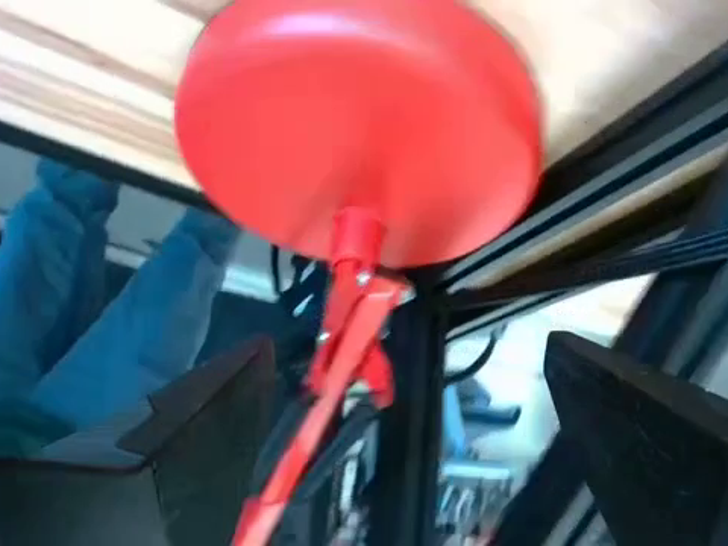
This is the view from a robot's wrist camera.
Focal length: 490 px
Query: dist pixel <460, 166> to pixel <293, 448> (cm)?
Result: 12.2 cm
Query: Who is nearer to the camera, pixel <293, 448> or pixel <408, 483>?
Result: pixel <293, 448>
Query: In three-dimensional space, how far apart are pixel <37, 516> and pixel <252, 43> (cm)?
Result: 14.2 cm
Query: Work out whether pixel <223, 451> or pixel <37, 516> is the more distant one.
Result: pixel <223, 451>
Query: From the camera, how far is pixel <460, 166> (cm)?
Result: 17.7 cm
Query: Say the depth of pixel <252, 43>. Report lengths in cm.
Result: 15.1 cm
Query: If I drew a straight line from pixel <223, 451> to pixel <326, 56>, how long would it be (cm)?
Result: 11.7 cm
